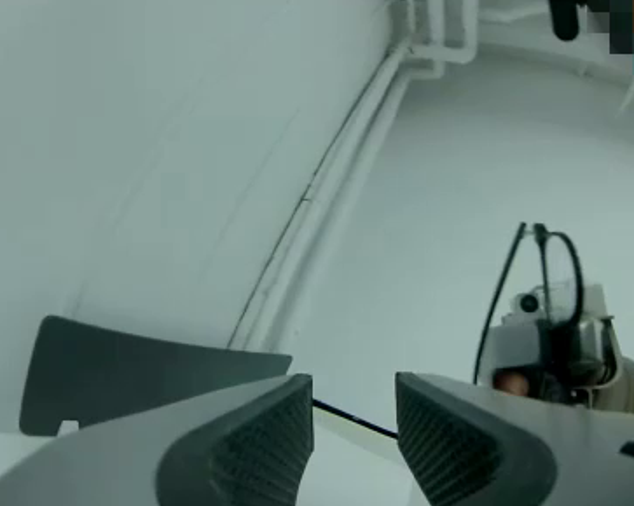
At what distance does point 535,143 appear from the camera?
1.129 m

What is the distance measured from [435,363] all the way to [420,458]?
1002 mm

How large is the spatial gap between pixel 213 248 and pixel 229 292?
0.166 metres

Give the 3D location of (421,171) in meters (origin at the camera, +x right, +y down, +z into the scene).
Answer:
(0.542, -0.432, 1.272)

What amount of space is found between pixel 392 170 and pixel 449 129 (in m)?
0.469

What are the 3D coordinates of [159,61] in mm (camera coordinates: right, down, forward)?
(-341, -391, 448)

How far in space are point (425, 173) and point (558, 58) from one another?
1633mm

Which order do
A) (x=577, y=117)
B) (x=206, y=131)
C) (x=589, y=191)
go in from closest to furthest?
(x=206, y=131), (x=589, y=191), (x=577, y=117)

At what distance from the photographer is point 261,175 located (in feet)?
2.696

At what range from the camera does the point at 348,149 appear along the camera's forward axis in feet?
3.685

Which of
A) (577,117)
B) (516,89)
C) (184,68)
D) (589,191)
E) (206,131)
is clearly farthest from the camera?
(516,89)

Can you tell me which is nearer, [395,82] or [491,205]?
[491,205]

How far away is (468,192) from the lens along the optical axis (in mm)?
1146

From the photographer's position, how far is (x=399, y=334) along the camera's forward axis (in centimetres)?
100.0

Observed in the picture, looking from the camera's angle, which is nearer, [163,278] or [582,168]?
[163,278]

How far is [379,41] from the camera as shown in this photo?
3.950 ft

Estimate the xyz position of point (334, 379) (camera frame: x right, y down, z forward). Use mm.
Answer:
(60, 514, 1006)

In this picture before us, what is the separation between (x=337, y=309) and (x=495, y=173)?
1061 millimetres

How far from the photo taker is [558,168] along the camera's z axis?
102.8 cm

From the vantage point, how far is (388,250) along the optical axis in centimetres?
115.4

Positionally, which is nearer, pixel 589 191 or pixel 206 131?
pixel 206 131

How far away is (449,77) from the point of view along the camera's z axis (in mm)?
1531

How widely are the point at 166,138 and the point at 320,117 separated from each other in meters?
0.646
